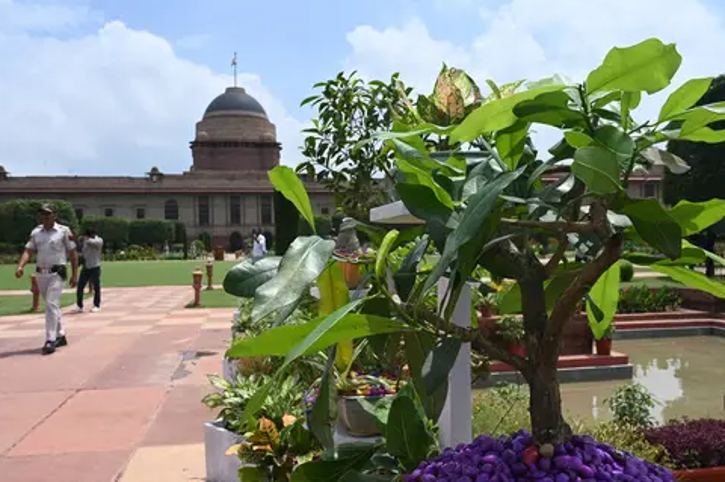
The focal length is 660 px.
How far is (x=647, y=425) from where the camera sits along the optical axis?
4.06m

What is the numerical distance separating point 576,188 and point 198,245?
157ft

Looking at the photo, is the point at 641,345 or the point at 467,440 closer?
the point at 467,440

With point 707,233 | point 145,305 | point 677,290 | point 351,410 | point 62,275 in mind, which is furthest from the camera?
point 707,233

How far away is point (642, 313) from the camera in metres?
9.86

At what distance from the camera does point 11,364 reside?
649 cm

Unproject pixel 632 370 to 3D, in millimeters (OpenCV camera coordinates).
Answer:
(2775, 1337, 6749)

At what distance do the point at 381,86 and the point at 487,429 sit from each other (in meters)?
1.63

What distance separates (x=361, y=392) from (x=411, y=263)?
1.90 m

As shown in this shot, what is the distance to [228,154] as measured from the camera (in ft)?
204

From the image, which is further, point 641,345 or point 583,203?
point 641,345

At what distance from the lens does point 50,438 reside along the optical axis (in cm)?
402

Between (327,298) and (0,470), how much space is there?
2.95 meters

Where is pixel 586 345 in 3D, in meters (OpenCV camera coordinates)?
(2.31, 1.07, 6.78)

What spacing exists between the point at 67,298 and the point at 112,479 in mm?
11950

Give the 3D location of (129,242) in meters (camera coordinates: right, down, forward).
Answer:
(-17.31, 0.13, 49.73)

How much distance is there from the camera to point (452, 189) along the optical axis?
43.3 inches

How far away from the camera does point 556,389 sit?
1234mm

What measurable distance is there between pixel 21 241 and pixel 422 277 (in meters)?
48.8

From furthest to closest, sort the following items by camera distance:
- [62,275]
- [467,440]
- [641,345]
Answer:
[641,345] → [62,275] → [467,440]

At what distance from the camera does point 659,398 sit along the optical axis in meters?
5.86

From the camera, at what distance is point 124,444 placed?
12.8 ft

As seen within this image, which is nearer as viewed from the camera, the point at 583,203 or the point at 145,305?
the point at 583,203
